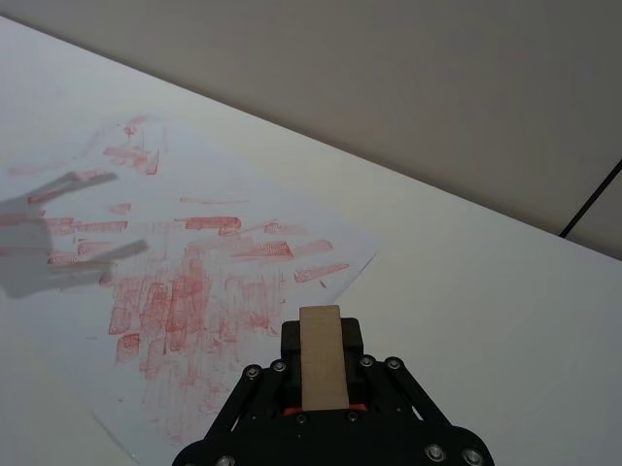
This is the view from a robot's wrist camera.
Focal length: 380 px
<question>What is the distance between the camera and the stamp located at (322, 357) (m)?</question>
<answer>Approximately 0.146 metres.</answer>
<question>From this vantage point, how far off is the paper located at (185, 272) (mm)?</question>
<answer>267 millimetres or so.</answer>
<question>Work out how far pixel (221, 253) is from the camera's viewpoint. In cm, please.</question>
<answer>28.1 centimetres from the camera.</answer>
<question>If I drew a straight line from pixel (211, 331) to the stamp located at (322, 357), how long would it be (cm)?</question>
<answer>Best guess: 11.5 centimetres.</answer>
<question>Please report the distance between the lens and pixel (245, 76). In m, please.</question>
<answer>It's 0.406 metres away.</answer>
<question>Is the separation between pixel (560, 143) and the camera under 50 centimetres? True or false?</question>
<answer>true</answer>
